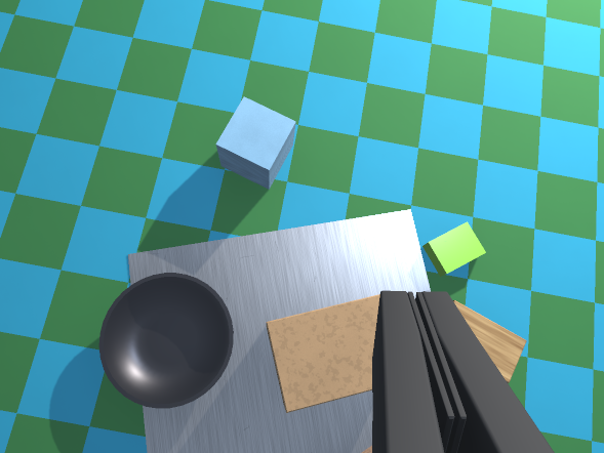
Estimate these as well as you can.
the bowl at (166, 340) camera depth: 370 mm.
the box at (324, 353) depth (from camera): 330 mm.
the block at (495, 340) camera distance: 369 mm.
